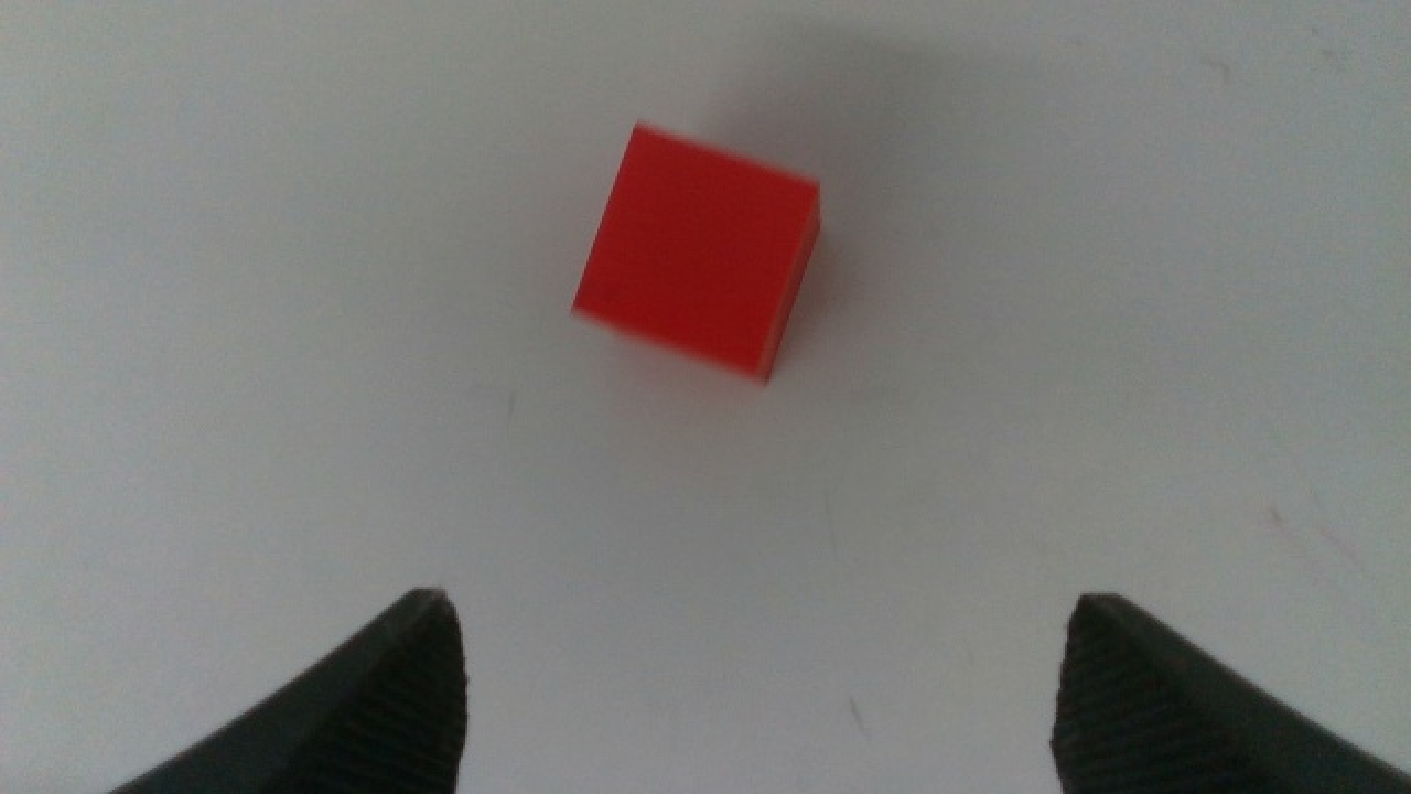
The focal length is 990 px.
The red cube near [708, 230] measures 5.3cm across.
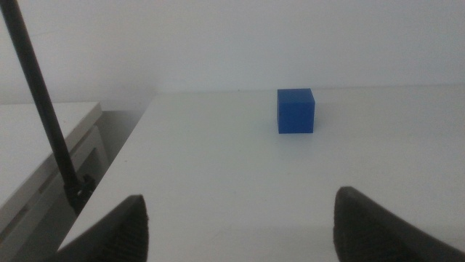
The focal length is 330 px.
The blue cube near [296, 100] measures 5.0cm across.
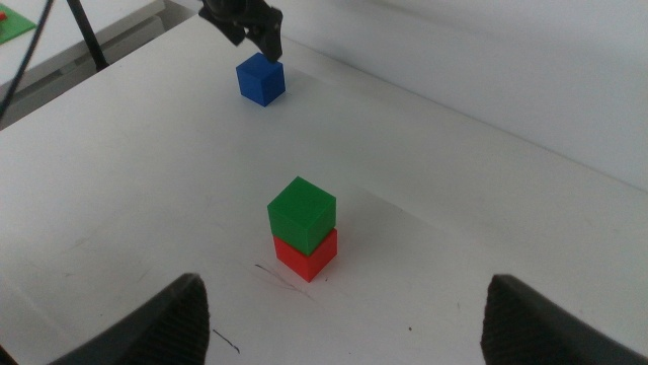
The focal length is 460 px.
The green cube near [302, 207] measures 6.8cm across.
